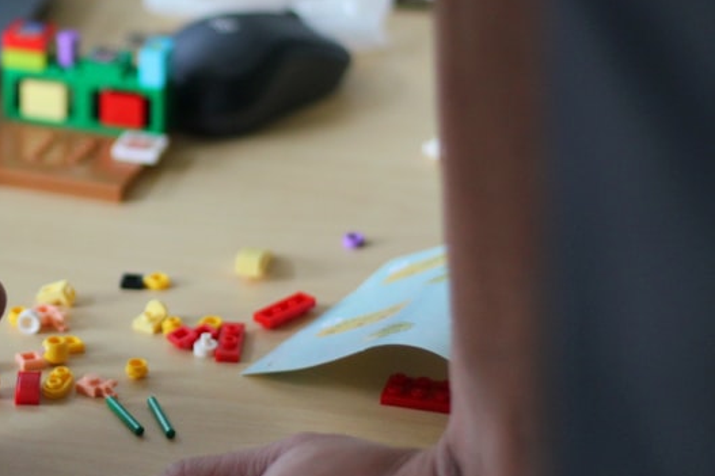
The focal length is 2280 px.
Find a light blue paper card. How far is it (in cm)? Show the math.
Pixel: (377, 318)
Endpoints: (244, 372), (448, 285)
Size in the image = √((448 − 244)² + (372 − 285)²) = 222 px
Actual size ≈ 9.1 cm
Distance from the camera = focal length × actual size / size in the image = 2280 × 9.1 / 222 = 93.5 cm
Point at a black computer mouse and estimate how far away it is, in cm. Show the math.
Pixel: (248, 71)
Endpoints: (171, 88), (346, 49)
Size in the image = √((346 − 171)² + (88 − 49)²) = 179 px
Actual size ≈ 8.7 cm
Distance from the camera = focal length × actual size / size in the image = 2280 × 8.7 / 179 = 110.8 cm
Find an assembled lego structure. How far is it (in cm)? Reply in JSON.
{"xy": [75, 113], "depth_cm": 110.4}
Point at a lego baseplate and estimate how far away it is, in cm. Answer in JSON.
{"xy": [52, 162], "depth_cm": 107.2}
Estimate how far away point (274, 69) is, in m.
1.111
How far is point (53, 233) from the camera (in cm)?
102.6
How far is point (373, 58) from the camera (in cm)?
120.1
